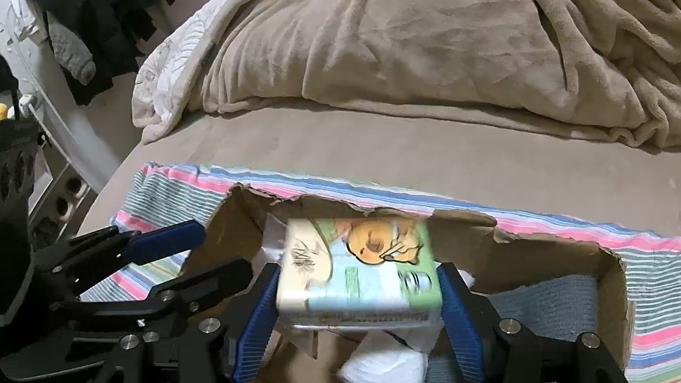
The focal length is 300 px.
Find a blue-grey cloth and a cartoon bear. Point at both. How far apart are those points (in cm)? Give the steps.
Blue-grey cloth: at (555, 308), depth ≈ 12.2 cm
Cartoon bear: at (372, 243), depth ≈ 11.6 cm
Gap in the image plane ≈ 10.7 cm
Depth gap = 12.2 - 11.6 = 0.6 cm
Total distance = √(gap in the image plane² + depth gap²) = √(10.7² + 0.6²) = 10.7 cm
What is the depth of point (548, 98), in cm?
25.3
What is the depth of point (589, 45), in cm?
20.6
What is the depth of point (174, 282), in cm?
10.7
